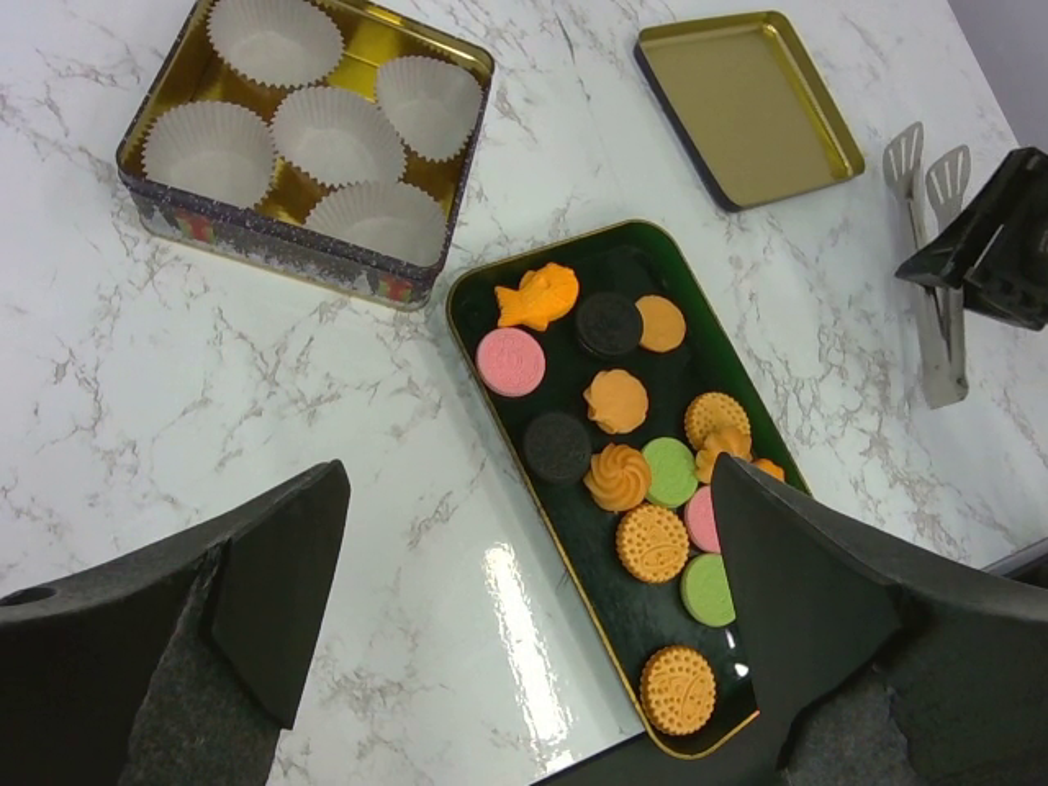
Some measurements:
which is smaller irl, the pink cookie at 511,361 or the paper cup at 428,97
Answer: pink cookie
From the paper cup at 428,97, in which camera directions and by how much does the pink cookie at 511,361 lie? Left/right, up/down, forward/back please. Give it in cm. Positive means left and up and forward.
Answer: [-5.5, -17.4, -1.8]
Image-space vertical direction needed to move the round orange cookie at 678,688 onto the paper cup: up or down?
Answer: up
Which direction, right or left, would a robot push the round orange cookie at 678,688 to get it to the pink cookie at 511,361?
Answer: left
